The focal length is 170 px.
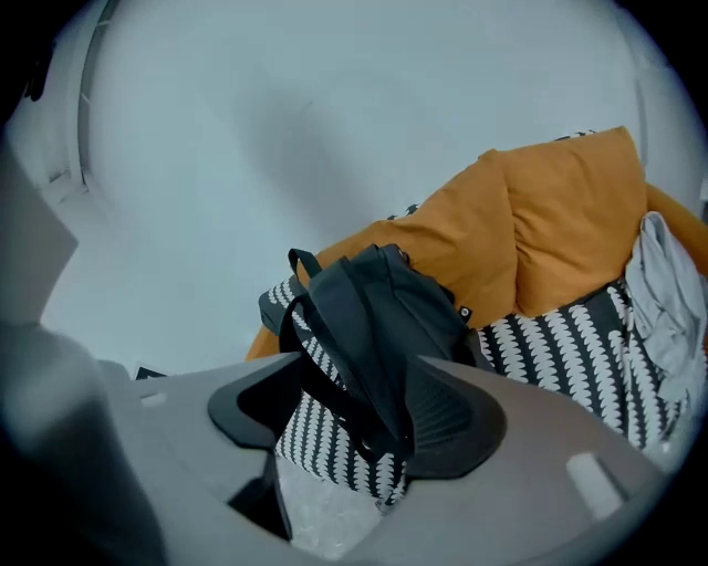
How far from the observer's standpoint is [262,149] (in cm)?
37.0

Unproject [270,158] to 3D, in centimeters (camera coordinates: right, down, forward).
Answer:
(-23.8, -34.4, 38.9)

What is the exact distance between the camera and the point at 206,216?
539mm

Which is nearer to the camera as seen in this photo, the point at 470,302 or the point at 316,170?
the point at 470,302

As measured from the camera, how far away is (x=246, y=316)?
41.97 inches

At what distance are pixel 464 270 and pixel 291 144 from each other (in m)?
0.51

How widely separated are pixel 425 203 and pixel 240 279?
2.914 feet

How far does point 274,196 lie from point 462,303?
0.59 m

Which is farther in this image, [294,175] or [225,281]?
[225,281]

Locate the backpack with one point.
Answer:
(381,305)

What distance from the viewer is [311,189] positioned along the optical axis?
444 mm

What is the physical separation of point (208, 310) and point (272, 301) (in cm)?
93.6

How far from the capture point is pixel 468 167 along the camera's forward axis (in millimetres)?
225

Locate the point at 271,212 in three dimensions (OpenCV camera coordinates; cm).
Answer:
(-27.7, -22.3, 51.0)

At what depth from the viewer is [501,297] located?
30.5 centimetres

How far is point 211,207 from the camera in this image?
509mm

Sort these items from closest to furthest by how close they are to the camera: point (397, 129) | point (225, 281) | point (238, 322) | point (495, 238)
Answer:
1. point (495, 238)
2. point (397, 129)
3. point (225, 281)
4. point (238, 322)

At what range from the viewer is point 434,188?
39.2 cm
